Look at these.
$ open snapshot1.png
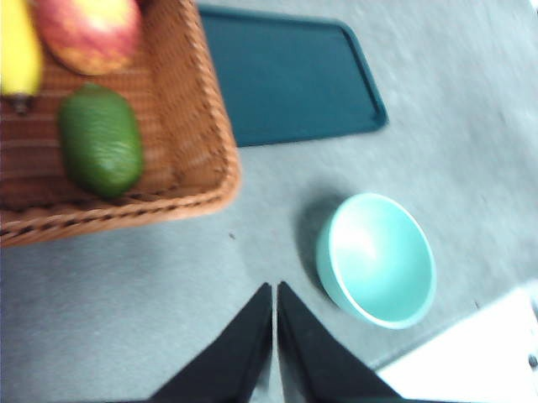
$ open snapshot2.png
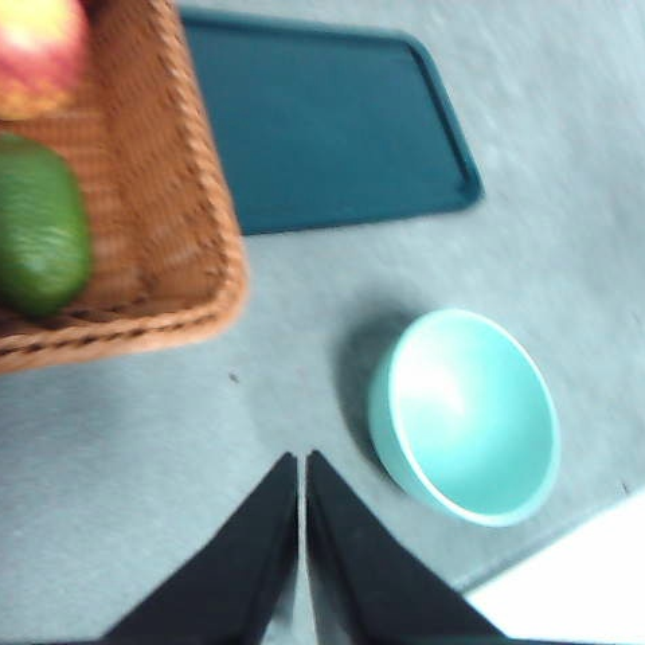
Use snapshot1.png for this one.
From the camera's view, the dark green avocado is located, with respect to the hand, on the left.
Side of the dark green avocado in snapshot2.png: left.
